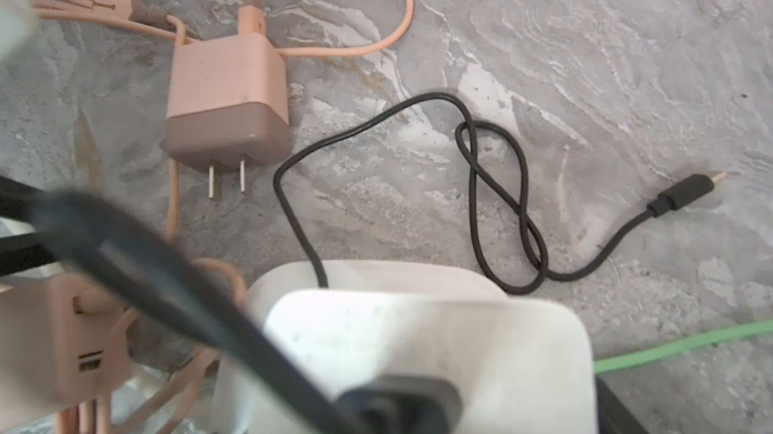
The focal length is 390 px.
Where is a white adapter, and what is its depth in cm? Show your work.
Pixel: (28, 352)
Edges: (1, 292), (46, 415)
Apparent size = sqrt((46 - 1)^2 + (415 - 292)^2) = 131 px
Real size: about 4.1 cm
Distance from the camera = focal length * real size / apparent size = 390 * 4.1 / 131 = 12.2 cm
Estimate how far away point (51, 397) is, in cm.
12.1
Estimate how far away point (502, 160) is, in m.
0.163
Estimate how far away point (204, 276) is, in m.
0.045
